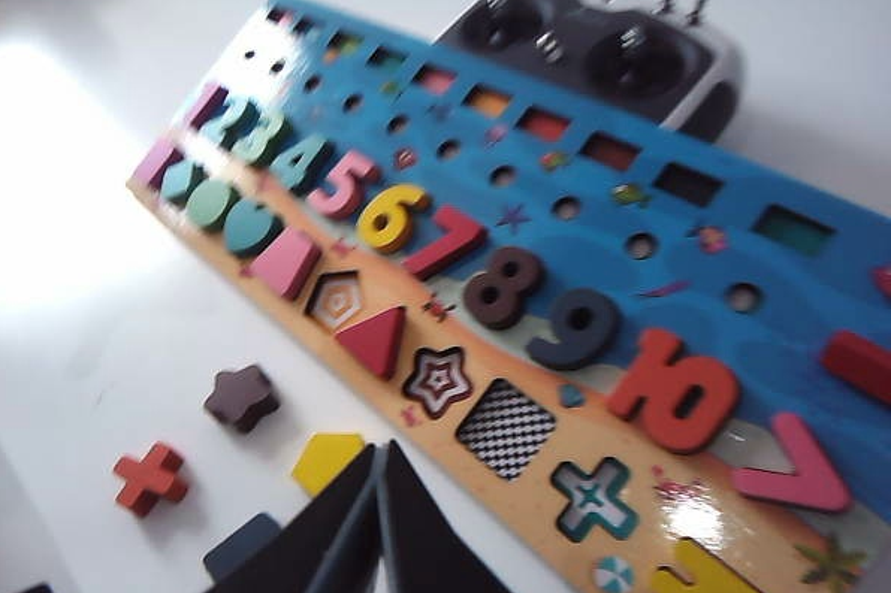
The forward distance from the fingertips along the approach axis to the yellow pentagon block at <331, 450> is 5.4 inches.
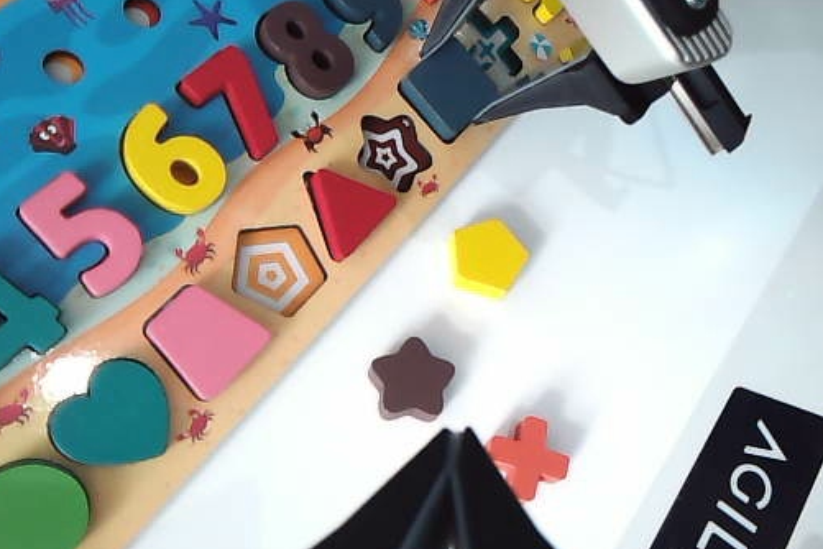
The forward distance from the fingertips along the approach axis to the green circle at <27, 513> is 2.5 inches.
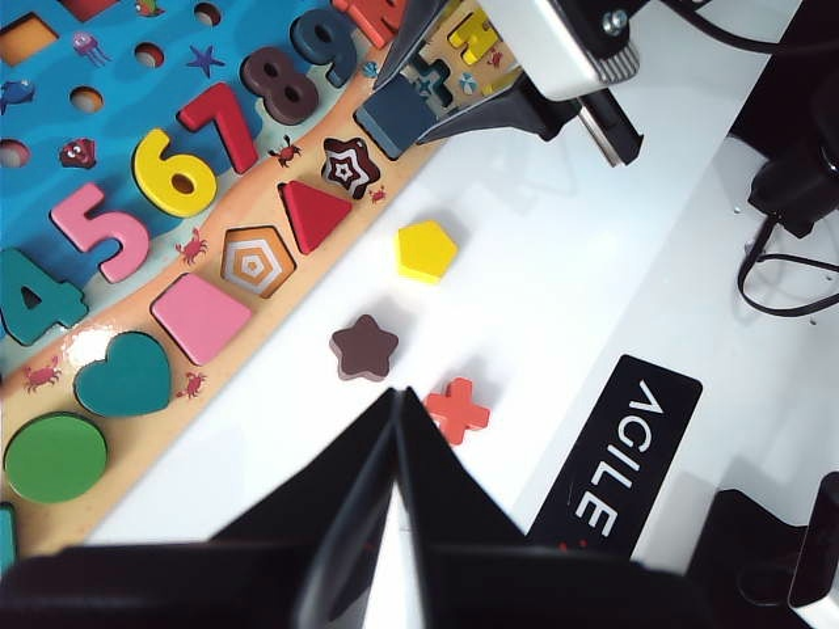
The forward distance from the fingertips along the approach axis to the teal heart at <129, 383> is 3.6 inches.
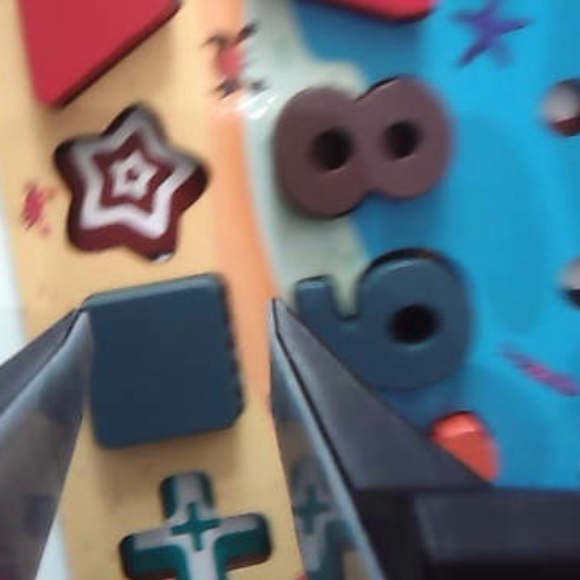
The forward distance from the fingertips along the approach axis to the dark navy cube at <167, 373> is 0.5 inches.
